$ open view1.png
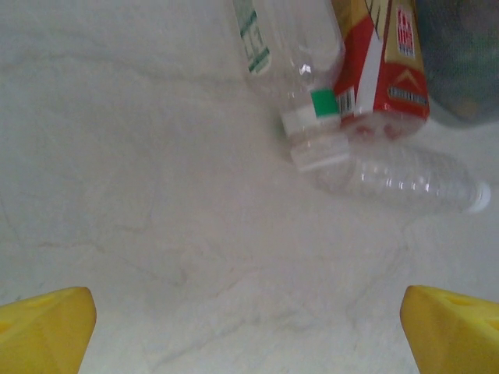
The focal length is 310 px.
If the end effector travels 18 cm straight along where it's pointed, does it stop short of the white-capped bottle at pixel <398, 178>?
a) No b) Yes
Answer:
a) No
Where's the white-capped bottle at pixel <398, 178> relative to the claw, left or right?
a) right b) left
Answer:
a) right
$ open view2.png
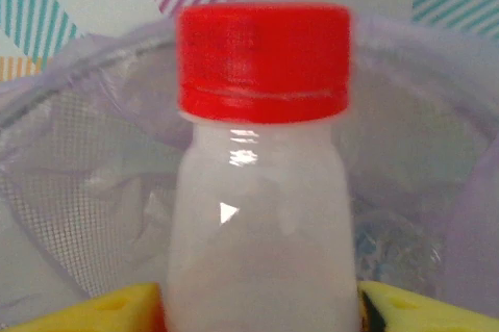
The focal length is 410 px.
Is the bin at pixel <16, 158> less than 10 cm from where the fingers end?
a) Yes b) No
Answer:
b) No
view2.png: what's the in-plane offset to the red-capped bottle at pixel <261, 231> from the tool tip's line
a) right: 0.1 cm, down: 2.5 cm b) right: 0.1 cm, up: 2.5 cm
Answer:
b) right: 0.1 cm, up: 2.5 cm
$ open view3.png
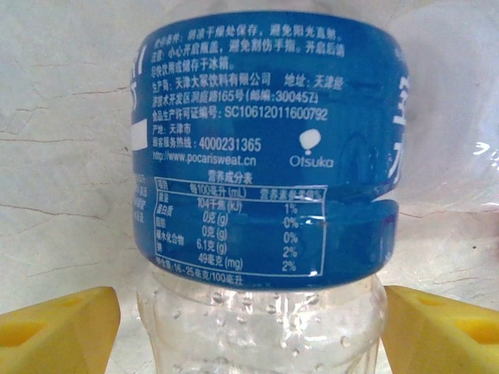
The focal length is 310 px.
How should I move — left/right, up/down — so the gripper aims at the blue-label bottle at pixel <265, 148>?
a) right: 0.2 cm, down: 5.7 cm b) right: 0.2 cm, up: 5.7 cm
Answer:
b) right: 0.2 cm, up: 5.7 cm
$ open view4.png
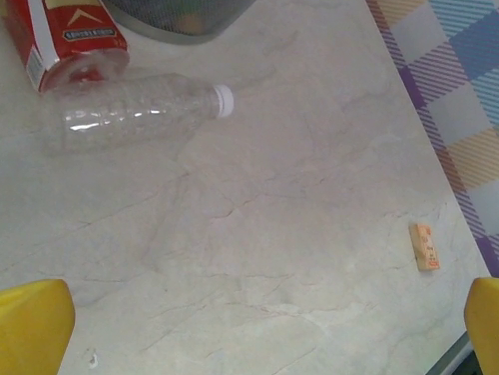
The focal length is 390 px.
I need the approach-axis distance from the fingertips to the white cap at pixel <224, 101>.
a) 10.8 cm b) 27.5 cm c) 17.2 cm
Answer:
b) 27.5 cm
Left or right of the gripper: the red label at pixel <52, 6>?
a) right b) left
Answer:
b) left
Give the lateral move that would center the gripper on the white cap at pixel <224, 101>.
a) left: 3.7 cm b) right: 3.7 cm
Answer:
a) left: 3.7 cm
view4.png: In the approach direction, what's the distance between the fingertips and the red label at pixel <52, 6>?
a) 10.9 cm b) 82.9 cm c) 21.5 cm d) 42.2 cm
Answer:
c) 21.5 cm
